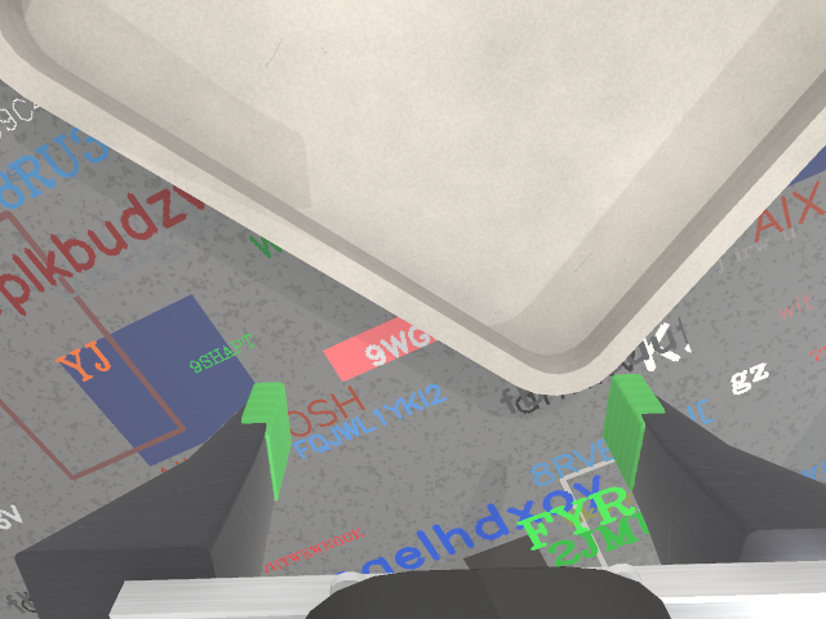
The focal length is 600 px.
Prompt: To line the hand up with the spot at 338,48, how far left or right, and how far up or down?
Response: left by 2.4 cm, up by 7.1 cm

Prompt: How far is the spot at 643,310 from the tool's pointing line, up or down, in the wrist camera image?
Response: up by 0.8 cm

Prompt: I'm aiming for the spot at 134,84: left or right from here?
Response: left

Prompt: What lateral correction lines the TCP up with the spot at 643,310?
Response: right by 5.4 cm

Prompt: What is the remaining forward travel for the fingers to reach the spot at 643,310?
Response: about 3.1 cm

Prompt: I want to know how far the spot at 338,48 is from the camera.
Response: about 13.9 cm

